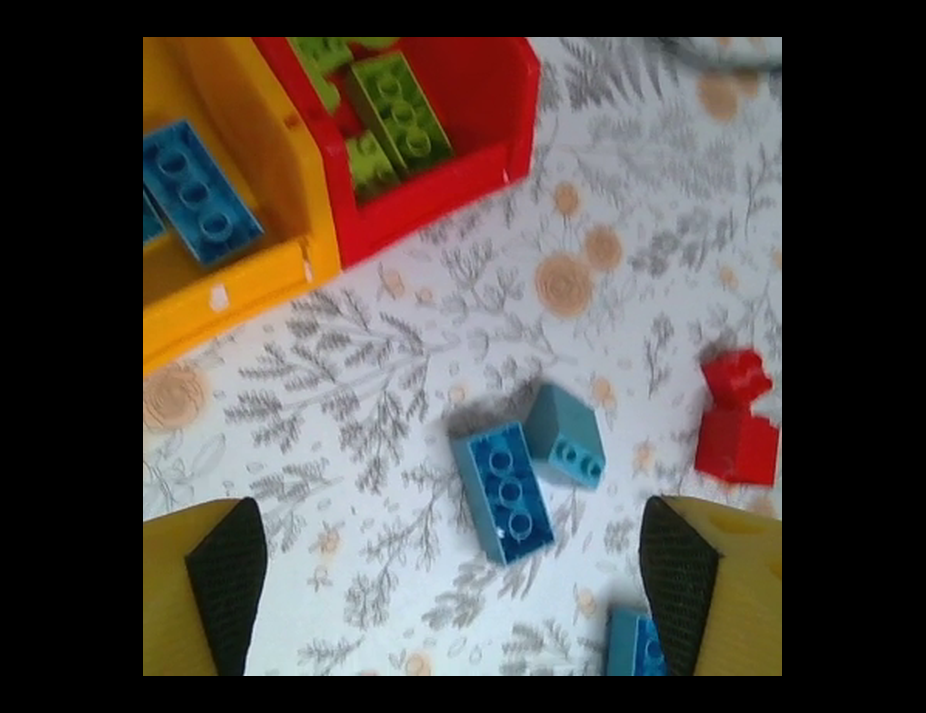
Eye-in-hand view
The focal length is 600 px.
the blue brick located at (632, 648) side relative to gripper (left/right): Right
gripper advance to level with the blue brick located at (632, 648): 0.130m
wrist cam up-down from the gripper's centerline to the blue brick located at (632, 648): 0.220m down
